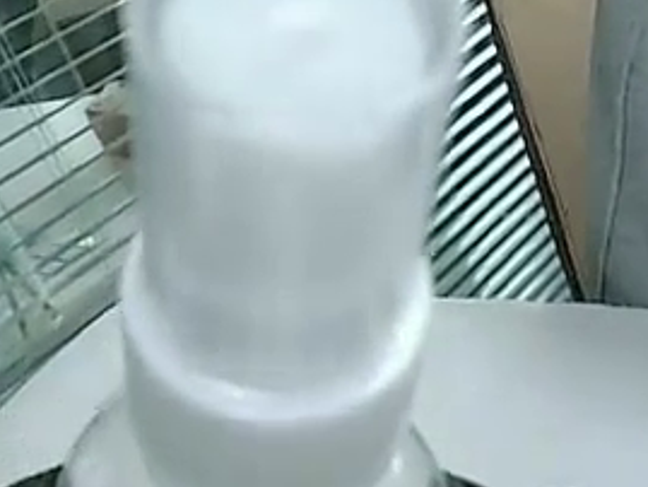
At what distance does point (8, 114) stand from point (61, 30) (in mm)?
84

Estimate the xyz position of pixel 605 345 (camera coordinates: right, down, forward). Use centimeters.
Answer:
(14.7, 5.4, 57.2)

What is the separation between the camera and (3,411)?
29.01 inches

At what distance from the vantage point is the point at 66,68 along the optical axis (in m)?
0.897

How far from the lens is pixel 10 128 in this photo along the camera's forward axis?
869 mm

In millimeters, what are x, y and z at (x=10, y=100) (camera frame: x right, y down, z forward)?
(-249, -114, 868)

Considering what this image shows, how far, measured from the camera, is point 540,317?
0.617 m

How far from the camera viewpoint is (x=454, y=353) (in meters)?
0.613

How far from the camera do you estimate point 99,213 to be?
927 mm

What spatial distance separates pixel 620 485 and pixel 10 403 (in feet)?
1.453

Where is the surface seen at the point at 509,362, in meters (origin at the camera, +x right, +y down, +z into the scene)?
(0.100, 0.064, 0.585)

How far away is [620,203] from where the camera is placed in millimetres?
562

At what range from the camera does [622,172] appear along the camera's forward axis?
1.813 feet

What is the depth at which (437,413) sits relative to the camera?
0.562m
